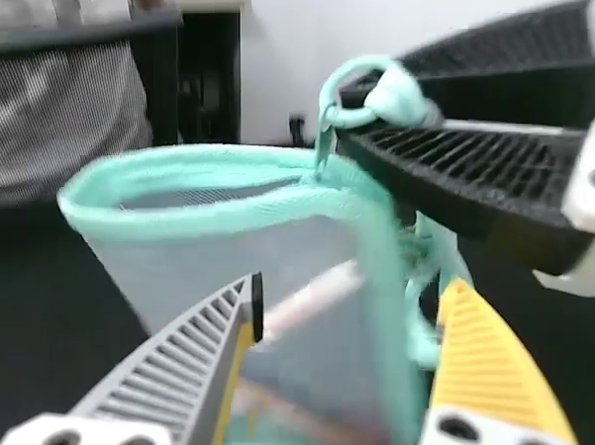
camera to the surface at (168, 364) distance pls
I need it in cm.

approx. 9.5 centimetres

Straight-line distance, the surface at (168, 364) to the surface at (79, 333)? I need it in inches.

approx. 13.0 inches

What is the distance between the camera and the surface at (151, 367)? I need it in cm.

approx. 9.4 centimetres

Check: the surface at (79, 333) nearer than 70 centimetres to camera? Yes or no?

yes

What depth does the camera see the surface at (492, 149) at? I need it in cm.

approx. 10.4 centimetres

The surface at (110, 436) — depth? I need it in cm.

approx. 7.2 centimetres

